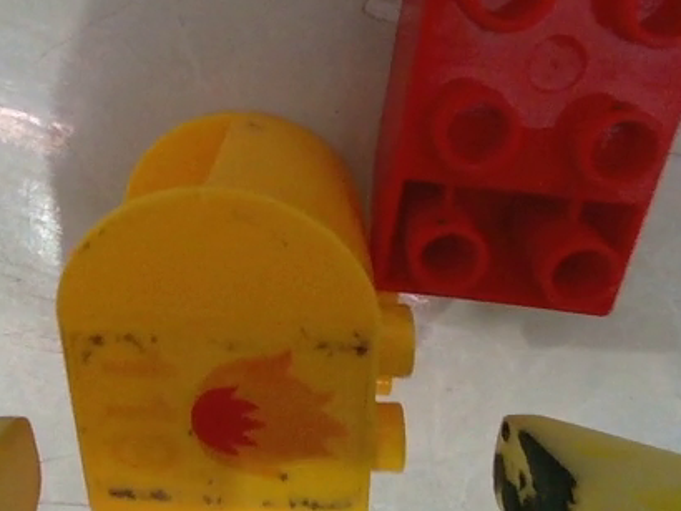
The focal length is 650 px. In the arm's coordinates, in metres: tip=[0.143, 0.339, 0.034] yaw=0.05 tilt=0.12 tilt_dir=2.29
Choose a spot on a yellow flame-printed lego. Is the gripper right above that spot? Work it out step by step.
Yellow flame-printed lego: at (221, 369)
Spot straight below the gripper: (265, 450)
Offset right in the picture ≈ -0.004 m
Offset up in the picture ≈ 0.019 m
Picture right, in the arm's axes = (cos(yaw), sin(yaw)) = (cos(0.05), sin(0.05)) = (0.999, 0.050)
Picture up, in the arm's axes = (-sin(yaw), cos(yaw)) = (-0.050, 0.999)
Move = offset right * picture right + offset up * picture up = -0.004 * (0.999, 0.050) + 0.019 * (-0.050, 0.999) = (-0.005, 0.019) m
Target = tip + move = (0.143, 0.339) + (-0.005, 0.019) = (0.138, 0.358) m
Distance to move = sqrt((-0.005)^2 + 0.019^2) = 0.01965 m
Lined up (within 0.02 m)? 0.01965 < 0.02, so yes
